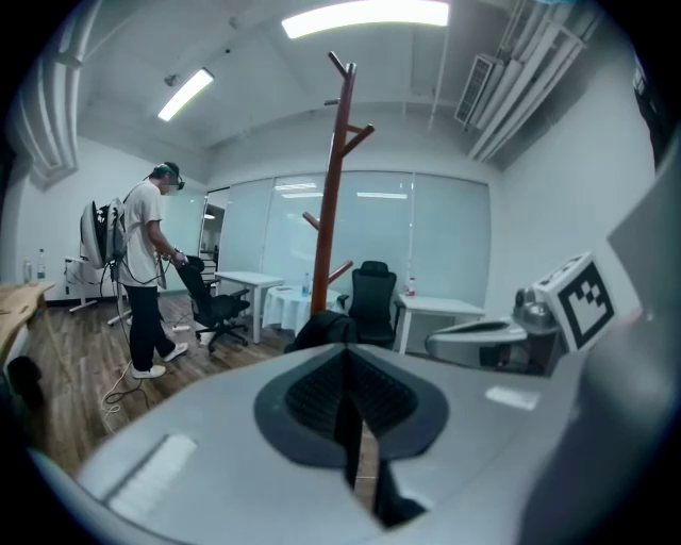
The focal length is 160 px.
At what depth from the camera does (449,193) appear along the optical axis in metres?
1.857

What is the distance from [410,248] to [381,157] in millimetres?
1409

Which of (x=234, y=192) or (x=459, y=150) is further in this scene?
(x=234, y=192)

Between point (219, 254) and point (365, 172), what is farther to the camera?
point (219, 254)

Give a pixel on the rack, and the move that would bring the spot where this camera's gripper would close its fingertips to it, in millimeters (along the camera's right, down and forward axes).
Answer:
(332,202), offset (-26, -189, 210)

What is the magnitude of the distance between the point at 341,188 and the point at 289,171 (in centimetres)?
96.8

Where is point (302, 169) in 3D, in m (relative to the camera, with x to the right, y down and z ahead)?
(-0.620, -1.576, 2.314)

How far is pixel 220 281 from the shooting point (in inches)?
75.59

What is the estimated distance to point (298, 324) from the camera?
1338mm

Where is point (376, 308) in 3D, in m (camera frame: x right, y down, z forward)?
(0.407, 0.474, 1.821)

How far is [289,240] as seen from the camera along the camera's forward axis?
2.342 metres

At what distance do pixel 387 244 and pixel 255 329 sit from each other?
196.3 centimetres

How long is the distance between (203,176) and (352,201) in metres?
3.620

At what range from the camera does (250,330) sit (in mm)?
2014

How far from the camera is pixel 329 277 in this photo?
34.6cm

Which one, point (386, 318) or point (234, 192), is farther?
point (234, 192)

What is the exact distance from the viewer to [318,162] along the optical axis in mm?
2256

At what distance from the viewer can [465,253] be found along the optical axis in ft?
5.939
